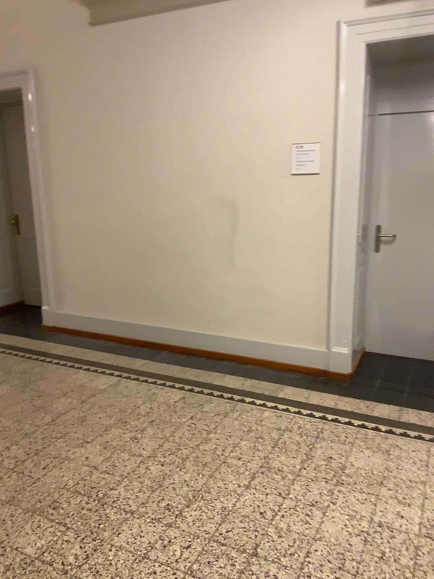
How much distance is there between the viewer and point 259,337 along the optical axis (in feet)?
12.9

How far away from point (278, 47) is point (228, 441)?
2.69 metres

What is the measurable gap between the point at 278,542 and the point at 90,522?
844 millimetres

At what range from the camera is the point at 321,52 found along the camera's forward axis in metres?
3.29

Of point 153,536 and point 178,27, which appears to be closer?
point 153,536

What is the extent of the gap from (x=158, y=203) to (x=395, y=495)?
2835 mm

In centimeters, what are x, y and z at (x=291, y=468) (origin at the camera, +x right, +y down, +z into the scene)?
(40, 98, 255)

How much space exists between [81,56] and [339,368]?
340cm

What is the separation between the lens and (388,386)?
3477mm

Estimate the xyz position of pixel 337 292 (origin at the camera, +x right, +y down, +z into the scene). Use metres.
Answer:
(0.89, 0.06, 3.56)

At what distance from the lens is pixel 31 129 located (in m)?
4.60

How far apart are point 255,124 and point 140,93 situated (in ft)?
3.55

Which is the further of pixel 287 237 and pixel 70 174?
pixel 70 174

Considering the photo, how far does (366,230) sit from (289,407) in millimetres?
1557

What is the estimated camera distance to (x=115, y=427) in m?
2.99

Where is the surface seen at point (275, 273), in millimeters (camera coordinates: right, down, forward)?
(469, -74, 3775)

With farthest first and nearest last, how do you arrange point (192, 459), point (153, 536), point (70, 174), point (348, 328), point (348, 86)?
point (70, 174) > point (348, 328) > point (348, 86) > point (192, 459) > point (153, 536)

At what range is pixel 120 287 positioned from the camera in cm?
451

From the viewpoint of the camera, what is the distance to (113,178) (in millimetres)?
4297

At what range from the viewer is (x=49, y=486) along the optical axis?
244 centimetres

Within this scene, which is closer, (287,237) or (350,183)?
(350,183)

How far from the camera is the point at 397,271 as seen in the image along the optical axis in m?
3.97

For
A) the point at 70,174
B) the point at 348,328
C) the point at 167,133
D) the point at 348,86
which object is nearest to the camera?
the point at 348,86
